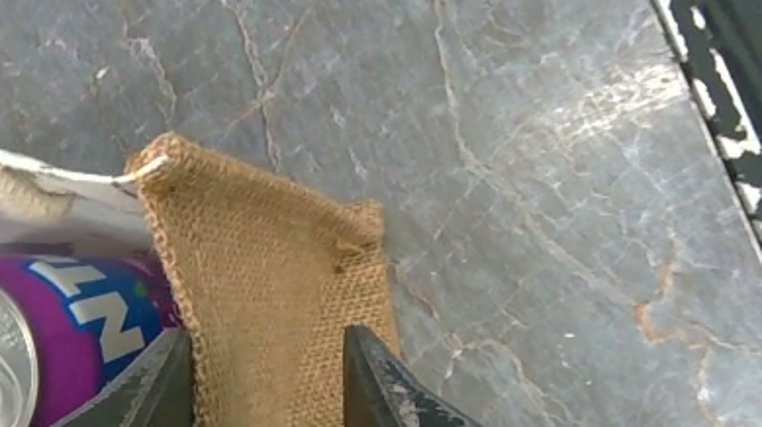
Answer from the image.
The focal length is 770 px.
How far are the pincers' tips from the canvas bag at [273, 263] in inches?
~2.2 in

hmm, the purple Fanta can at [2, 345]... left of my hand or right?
left

